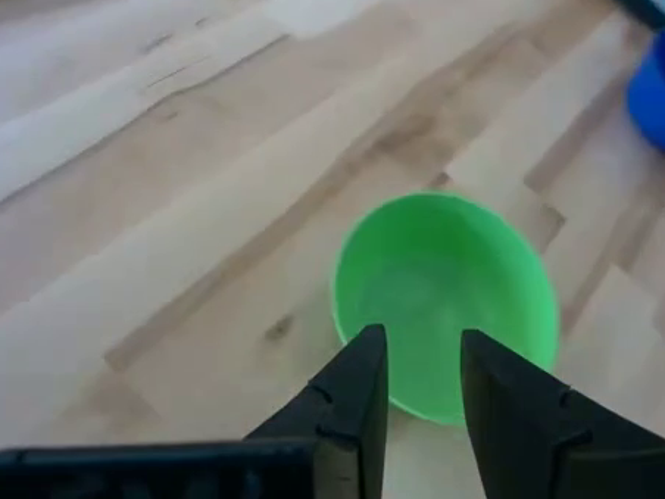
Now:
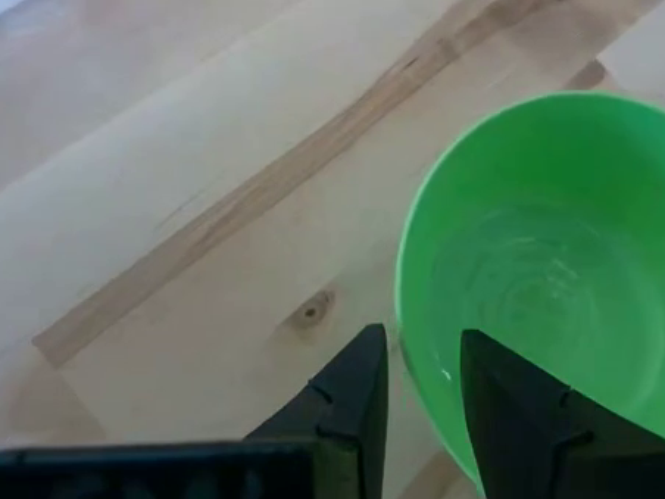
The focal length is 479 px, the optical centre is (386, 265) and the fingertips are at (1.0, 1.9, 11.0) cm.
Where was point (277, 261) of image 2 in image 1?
[256, 299]
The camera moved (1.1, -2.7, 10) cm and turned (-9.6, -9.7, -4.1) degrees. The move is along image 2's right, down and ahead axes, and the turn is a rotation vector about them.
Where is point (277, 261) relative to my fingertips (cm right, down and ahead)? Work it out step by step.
Same point in image 1: (256, 299)
Lens distortion: small
Without the rotation = (256, 299) rotated by (9.6, 9.7, 4.1) degrees = (341, 212)
Shift in x = 341 - 277 = 64 px
Pixels from centre = 341 - 386 = -45 px
Depth = (focal length * move right - pixels from centre * move ahead) / shift = (479 * 1.1 - (-45) * 10) / 64 = (526.9 - (-450)) / 64 = 976.9 / 64 = 15.3 cm
Right of the camera = (x - centre x) * depth / focal length = (277 - 386) * 15.3 / 479 = -3.5 cm
Down from the camera = (y - centre y) * depth / focal length = (261 - 265) * 15.3 / 479 = -0.1 cm
Offset = (right, down, depth) - fingertips = (-3.5, -0.1, 15.3) - (1.0, 1.9, 11.0) = (-4.5, -2.0, 4.3) cm
Between the fingers? no
